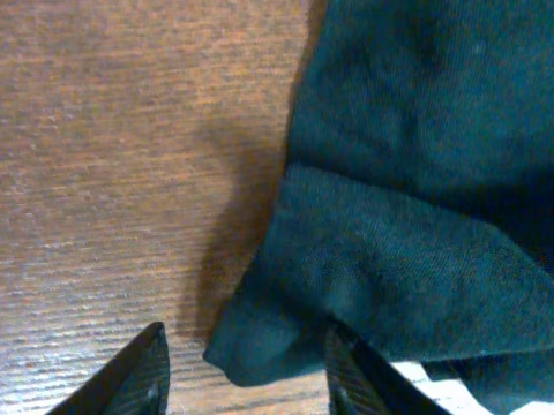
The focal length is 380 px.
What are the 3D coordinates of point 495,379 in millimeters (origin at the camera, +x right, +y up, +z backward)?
(53, -42, -95)

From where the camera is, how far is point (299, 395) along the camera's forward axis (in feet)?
0.36

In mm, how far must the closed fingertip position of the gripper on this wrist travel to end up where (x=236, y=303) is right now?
12

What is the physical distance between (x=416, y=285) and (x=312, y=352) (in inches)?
1.29

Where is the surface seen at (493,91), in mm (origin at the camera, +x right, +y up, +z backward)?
(53, 29, -96)

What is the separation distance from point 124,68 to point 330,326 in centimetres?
9.0

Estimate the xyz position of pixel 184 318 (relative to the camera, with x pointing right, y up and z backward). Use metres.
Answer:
(-0.027, -0.032, -0.106)

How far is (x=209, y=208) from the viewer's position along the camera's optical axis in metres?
0.11

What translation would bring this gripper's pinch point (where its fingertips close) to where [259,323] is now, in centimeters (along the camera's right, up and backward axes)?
(0.3, 0.3, -0.6)

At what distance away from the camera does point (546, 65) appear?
0.10 m

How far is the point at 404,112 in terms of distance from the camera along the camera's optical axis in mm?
97

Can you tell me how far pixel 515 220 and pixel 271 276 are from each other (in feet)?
0.21

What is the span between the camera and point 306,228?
0.10 metres

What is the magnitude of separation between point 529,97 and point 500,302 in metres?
0.05

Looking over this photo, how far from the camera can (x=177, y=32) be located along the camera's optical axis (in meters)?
0.10

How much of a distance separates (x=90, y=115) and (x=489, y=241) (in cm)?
11.0

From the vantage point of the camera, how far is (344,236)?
0.319 feet

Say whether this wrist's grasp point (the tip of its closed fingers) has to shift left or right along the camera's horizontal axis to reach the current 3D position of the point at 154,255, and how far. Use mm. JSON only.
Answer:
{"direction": "left", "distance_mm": 28}

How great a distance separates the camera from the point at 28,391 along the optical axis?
0.10m

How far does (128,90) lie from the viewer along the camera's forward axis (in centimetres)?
10.4

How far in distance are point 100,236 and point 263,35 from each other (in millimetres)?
74
